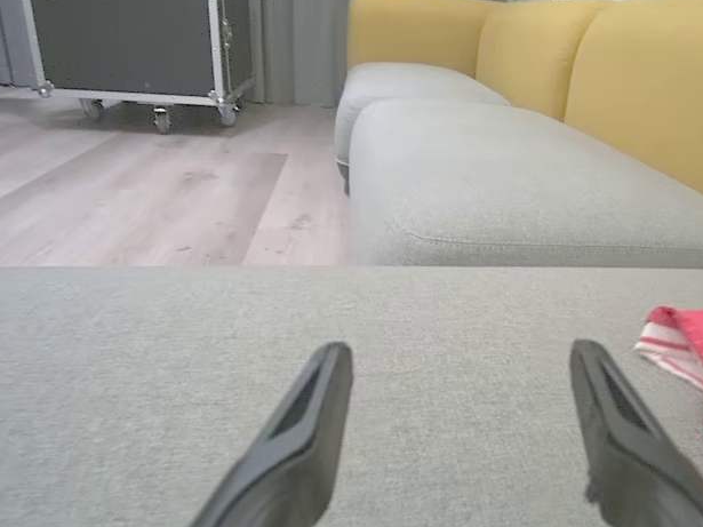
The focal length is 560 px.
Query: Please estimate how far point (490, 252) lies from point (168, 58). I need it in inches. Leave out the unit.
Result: 87.1
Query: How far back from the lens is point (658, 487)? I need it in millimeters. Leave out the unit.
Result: 66
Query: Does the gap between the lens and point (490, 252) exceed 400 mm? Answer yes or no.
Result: yes
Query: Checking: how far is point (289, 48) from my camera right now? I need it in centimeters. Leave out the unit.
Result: 351.9
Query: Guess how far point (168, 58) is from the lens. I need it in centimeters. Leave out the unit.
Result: 248.6
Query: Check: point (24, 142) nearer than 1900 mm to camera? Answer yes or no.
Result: no
